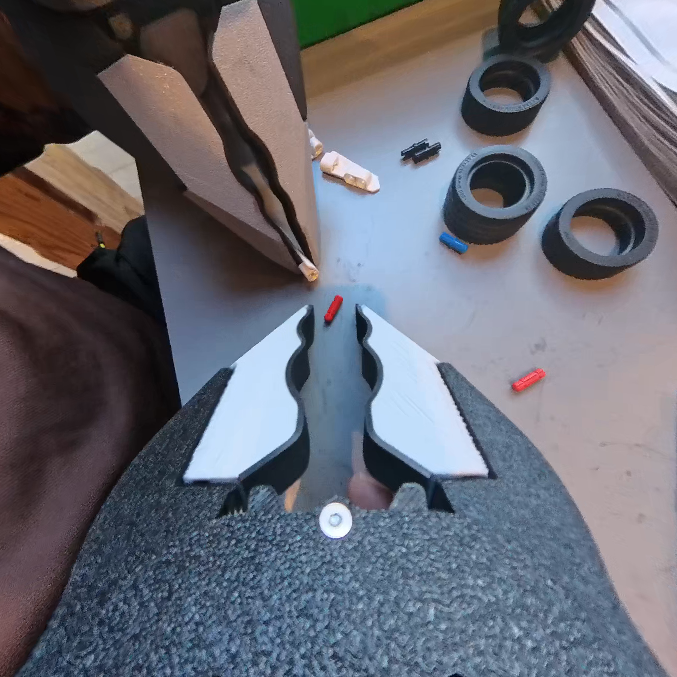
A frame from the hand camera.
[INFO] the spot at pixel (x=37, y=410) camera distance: 5.8 in
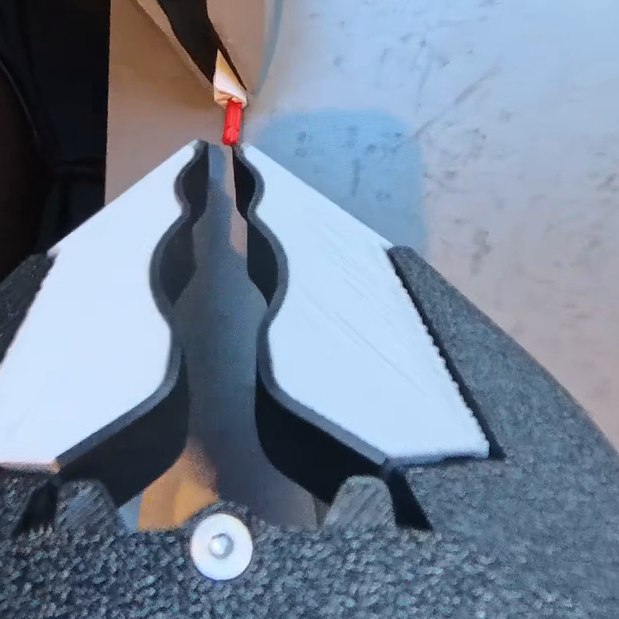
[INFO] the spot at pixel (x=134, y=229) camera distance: 3.8 in
